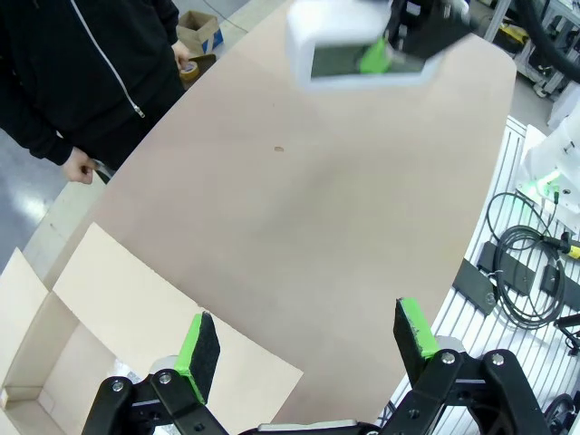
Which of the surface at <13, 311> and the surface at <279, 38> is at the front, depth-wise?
the surface at <13, 311>

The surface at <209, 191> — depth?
532 millimeters

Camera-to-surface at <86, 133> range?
610 millimeters

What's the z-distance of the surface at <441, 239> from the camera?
489 millimeters

